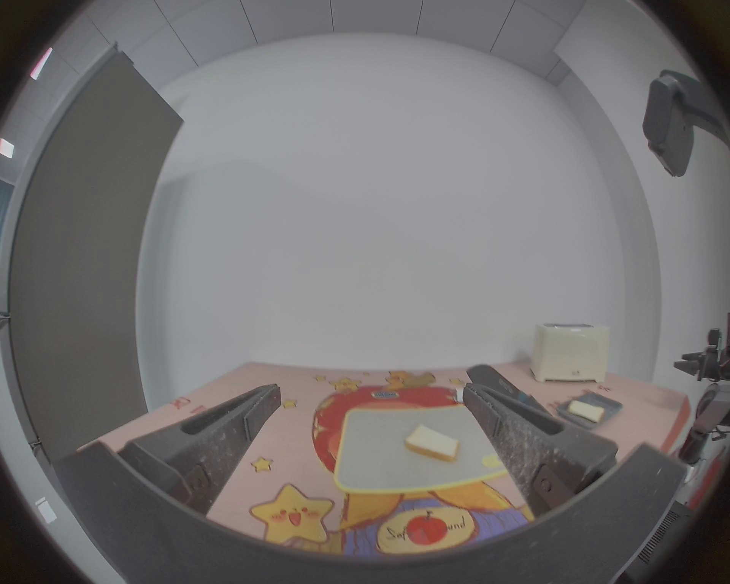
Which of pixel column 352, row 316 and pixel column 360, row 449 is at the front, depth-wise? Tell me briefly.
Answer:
I'd say pixel column 360, row 449.
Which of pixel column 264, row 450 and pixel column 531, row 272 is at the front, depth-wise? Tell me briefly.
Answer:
I'd say pixel column 264, row 450.
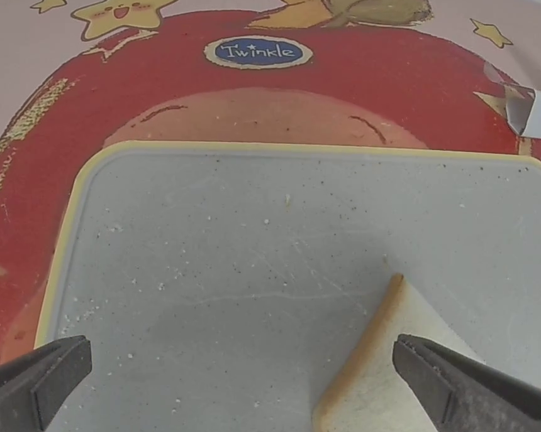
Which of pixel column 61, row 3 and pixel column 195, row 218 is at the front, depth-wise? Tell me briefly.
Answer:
I'd say pixel column 195, row 218.
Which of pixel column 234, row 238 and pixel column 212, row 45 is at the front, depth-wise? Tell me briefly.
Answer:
I'd say pixel column 234, row 238.
